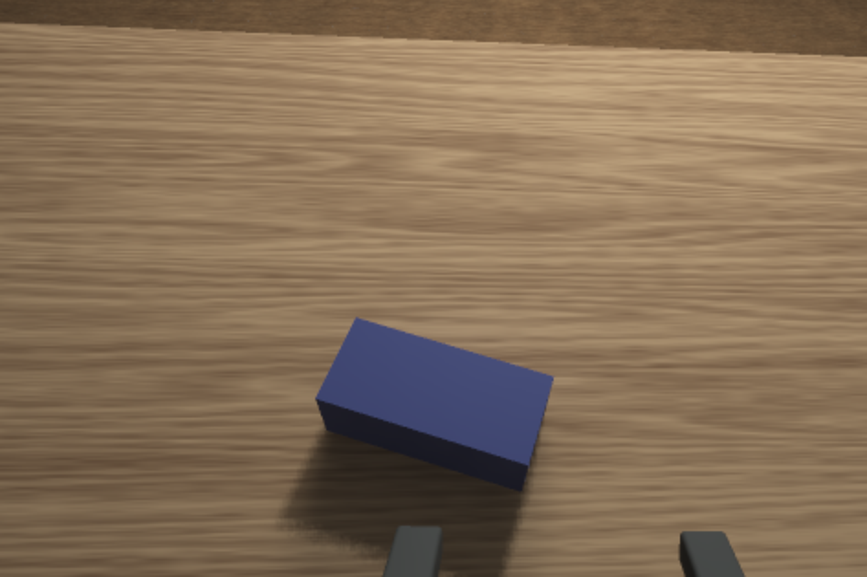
Question: How much must you move, and which ways, to put your fingers on the spot at pixel <393, 361>, in metres?
Answer: 0.056 meters left, 0.008 meters up and 0.100 meters forward

Question: Along the gripper's forward direction, how far do the fingertips have left to the block, in metres?
Answer: 0.089 meters

Question: How far must the jaws travel forward to reach the level of the spot at pixel <853, 367>, in metres?
Answer: 0.145 meters

Question: Is the closest approach of the TCP's axis to the block within 0.02 meters?
Answer: no

Question: Where's the spot at pixel <853, 367> relative to the claw, left or right?
Answer: right

